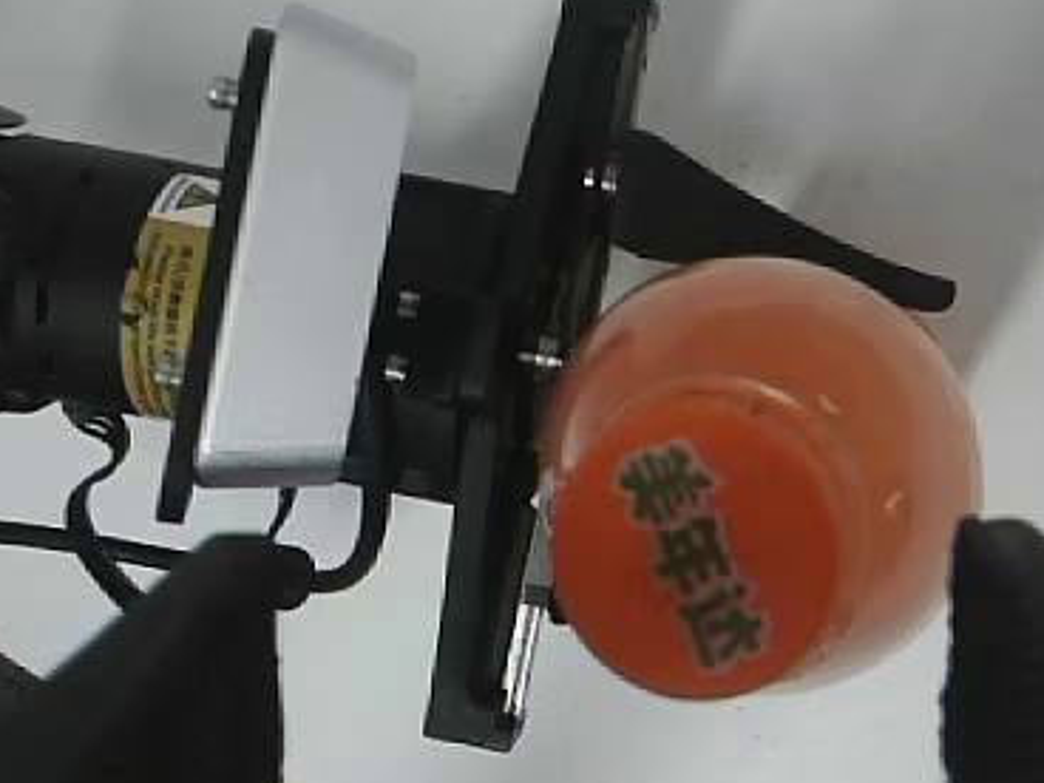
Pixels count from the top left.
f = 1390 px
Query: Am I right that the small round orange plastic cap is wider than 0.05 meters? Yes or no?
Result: no
